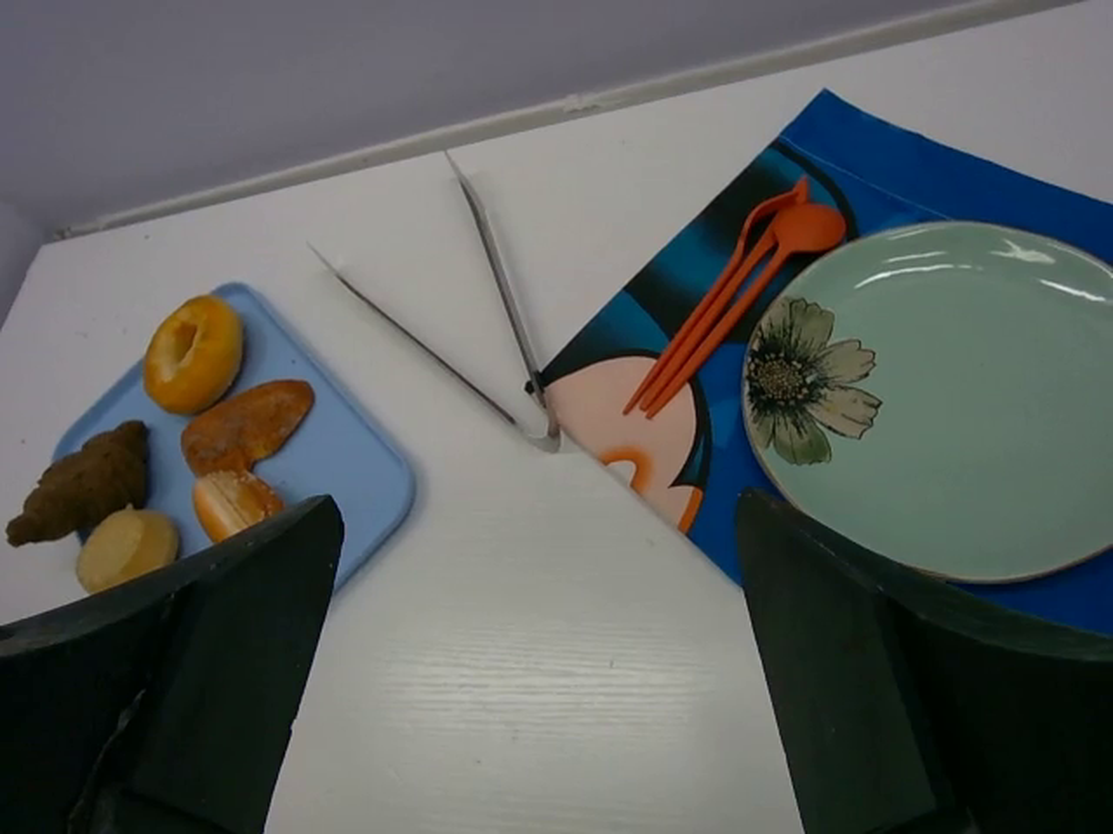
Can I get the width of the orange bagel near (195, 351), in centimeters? About 8.7 centimeters across.
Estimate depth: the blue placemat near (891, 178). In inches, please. Approximately 16.3 inches.
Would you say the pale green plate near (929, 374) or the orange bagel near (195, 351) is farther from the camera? The orange bagel.
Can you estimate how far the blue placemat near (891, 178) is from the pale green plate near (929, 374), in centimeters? It's about 13.7 centimeters.
